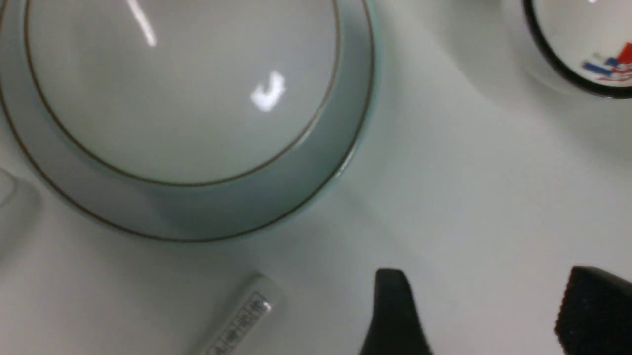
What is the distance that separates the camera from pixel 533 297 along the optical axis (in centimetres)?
28.0

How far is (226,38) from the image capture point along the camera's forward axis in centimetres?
23.2

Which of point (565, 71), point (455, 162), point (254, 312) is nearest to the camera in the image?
point (565, 71)

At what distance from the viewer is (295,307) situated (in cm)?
25.2

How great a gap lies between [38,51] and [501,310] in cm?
28.9

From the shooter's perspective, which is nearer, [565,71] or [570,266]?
[565,71]

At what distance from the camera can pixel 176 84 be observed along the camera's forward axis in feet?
0.750

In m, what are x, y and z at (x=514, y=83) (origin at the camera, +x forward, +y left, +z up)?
(0.270, -0.114, 0.061)

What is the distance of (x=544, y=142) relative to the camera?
275 mm

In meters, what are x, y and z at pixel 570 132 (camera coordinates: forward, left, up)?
(0.278, -0.152, 0.033)

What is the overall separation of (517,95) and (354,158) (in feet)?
0.352

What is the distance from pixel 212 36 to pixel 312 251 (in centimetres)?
12.7

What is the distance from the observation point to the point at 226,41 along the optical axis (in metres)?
0.232

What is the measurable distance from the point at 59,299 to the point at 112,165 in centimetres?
7.5

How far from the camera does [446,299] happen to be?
0.883 feet

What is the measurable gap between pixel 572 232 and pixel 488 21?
14.1cm

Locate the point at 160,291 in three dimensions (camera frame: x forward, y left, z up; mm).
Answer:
(238, 87, -56)

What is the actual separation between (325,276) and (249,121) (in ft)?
0.318

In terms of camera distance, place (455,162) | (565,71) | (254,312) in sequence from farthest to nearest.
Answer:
(455,162)
(254,312)
(565,71)

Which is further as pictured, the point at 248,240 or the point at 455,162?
the point at 455,162

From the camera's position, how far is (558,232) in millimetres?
281

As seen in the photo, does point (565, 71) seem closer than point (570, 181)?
Yes

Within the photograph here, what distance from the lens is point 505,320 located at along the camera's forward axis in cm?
27.7
